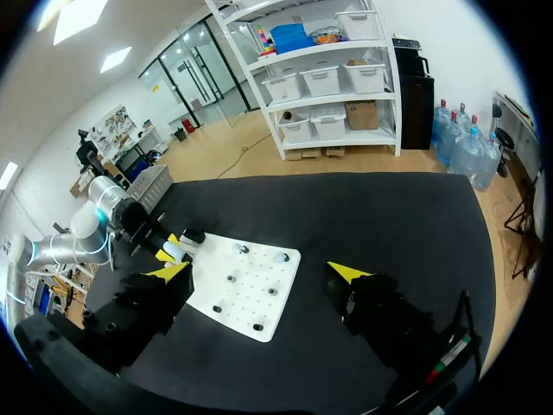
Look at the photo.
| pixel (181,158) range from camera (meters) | 3.1 |
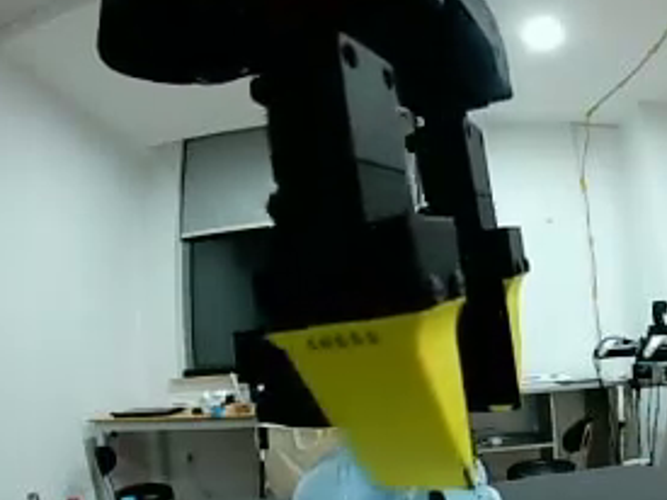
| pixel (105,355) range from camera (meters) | 2.8 |
